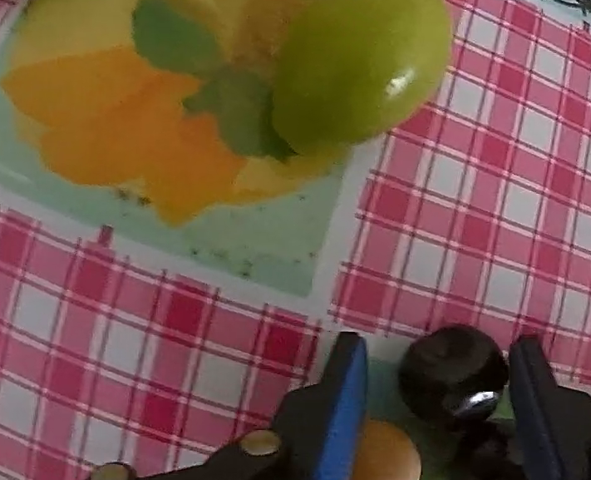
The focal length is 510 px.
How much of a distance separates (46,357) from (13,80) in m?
0.077

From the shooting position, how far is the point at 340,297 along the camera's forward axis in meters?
0.135

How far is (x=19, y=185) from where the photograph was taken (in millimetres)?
127

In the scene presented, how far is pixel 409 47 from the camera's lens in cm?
11.1

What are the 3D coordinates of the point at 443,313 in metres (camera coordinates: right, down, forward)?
(0.041, 0.021, 0.138)

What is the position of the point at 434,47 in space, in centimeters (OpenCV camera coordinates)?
(3.2, -4.7, 11.4)

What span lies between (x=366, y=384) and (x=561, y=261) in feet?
0.240

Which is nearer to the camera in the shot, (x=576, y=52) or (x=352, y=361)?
(x=352, y=361)

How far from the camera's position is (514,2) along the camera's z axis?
6.05 inches

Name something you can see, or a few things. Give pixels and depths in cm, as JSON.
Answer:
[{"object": "dark plum", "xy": [454, 377], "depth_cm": 11.7}, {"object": "brown fruit", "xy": [381, 466], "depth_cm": 11.3}]

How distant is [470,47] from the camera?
5.87 inches

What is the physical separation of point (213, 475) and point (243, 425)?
51mm

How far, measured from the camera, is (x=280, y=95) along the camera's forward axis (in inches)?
4.79

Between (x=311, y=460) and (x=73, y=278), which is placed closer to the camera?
(x=311, y=460)

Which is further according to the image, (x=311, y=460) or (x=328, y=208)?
(x=328, y=208)

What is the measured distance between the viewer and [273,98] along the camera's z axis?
125 mm

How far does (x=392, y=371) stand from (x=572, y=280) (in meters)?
0.066

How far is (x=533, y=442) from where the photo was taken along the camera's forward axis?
86mm
